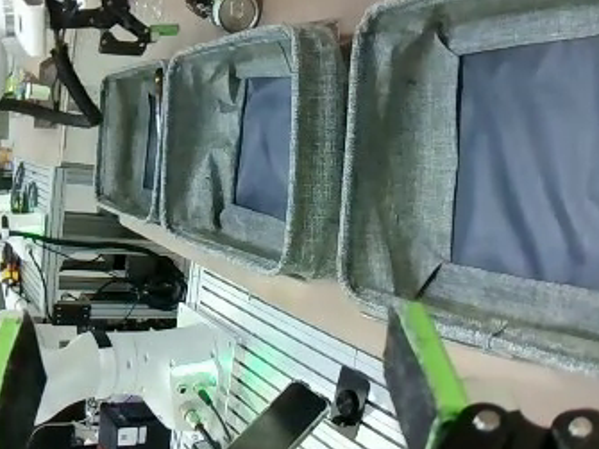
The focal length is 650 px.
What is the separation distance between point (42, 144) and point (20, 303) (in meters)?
0.68

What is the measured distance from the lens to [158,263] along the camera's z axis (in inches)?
104.78

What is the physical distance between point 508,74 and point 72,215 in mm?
2312

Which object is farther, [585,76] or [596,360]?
[585,76]

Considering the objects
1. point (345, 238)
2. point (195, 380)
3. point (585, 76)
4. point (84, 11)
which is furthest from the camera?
point (195, 380)

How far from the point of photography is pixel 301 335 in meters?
0.92

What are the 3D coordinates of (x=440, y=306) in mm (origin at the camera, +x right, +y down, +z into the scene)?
(108, 63, 483)

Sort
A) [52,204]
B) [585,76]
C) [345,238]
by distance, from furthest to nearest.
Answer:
[52,204], [345,238], [585,76]

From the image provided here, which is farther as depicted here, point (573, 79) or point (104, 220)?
point (104, 220)

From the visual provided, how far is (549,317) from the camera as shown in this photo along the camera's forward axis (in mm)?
409

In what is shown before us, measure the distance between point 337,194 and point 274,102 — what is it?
0.21m

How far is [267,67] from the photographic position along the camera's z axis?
707 mm

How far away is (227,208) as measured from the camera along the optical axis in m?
0.78

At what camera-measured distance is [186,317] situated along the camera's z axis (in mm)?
1231

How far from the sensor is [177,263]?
268.7 cm

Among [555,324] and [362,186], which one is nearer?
[555,324]

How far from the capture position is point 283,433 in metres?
0.75

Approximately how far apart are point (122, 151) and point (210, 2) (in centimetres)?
34.8

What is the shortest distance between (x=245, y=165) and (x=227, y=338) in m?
0.42

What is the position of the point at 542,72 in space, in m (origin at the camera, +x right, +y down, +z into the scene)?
(0.171, -0.100, 0.419)

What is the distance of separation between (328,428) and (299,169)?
1.507 feet

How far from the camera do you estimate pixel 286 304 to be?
0.70m

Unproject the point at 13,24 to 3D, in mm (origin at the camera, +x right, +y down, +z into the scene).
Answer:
(-329, -231, 672)
